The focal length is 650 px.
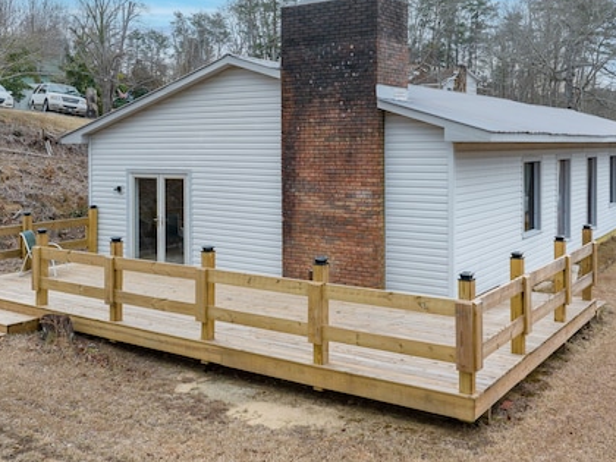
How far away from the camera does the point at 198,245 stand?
10.7m

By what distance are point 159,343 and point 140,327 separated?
333 millimetres

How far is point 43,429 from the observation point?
17.1ft

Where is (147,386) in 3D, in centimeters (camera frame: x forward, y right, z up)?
(630, -156, -151)

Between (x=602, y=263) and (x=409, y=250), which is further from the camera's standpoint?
(x=602, y=263)

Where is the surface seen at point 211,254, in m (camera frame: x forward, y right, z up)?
(6.61, -0.98, -0.24)

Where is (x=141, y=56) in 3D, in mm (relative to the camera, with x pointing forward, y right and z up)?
(38319, -9733, 10211)

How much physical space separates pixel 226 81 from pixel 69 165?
994 cm

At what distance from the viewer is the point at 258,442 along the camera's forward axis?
195 inches

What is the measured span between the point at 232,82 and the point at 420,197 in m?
3.66

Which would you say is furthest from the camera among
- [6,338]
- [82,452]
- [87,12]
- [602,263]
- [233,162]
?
[87,12]

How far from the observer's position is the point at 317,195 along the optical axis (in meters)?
8.85

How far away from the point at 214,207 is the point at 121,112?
2.42 metres

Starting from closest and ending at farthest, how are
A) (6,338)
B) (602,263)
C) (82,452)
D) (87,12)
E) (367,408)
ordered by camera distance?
(82,452) < (367,408) < (6,338) < (602,263) < (87,12)

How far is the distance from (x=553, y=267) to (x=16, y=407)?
5415 mm

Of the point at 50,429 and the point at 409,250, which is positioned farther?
the point at 409,250

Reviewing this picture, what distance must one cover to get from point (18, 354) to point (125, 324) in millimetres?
1164

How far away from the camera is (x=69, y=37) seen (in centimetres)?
4122

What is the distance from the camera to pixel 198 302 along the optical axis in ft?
21.6

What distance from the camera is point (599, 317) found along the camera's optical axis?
28.4ft

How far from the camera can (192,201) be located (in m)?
10.6

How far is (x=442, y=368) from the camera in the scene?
227 inches

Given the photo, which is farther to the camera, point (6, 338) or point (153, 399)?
point (6, 338)
